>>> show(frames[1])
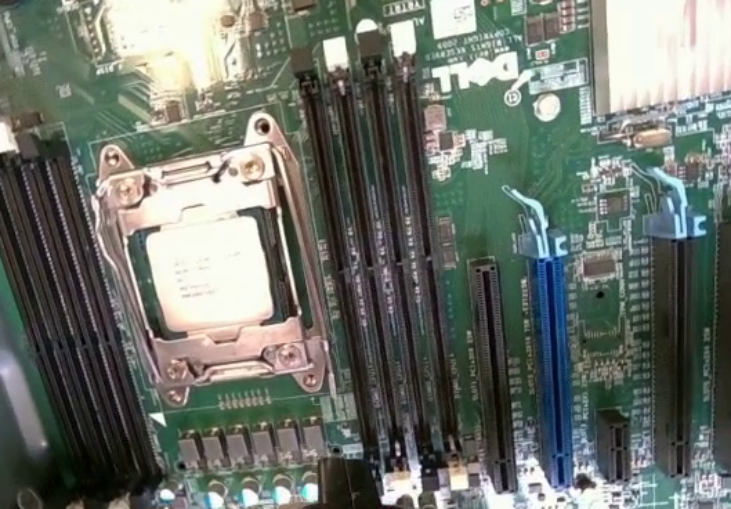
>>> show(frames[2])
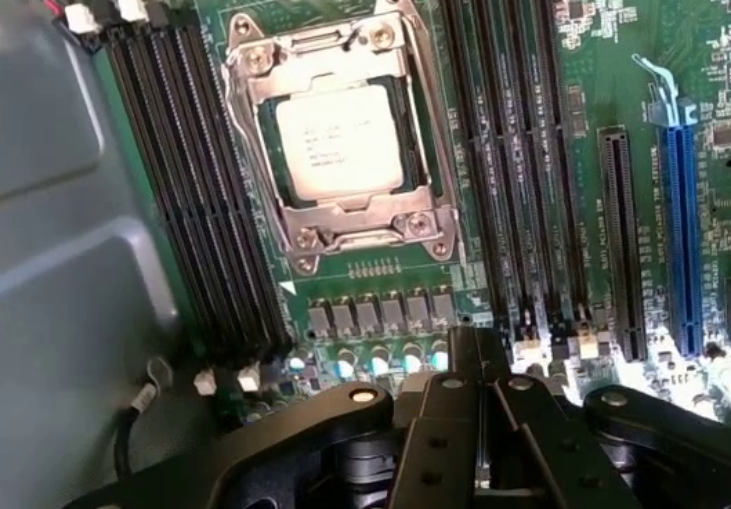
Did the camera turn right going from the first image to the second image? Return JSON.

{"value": "no"}

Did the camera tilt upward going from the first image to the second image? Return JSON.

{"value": "no"}

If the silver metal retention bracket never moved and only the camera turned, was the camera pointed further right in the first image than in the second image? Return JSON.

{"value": "yes"}

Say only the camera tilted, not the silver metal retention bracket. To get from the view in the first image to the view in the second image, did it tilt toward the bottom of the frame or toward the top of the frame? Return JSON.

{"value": "toward the bottom of the frame"}

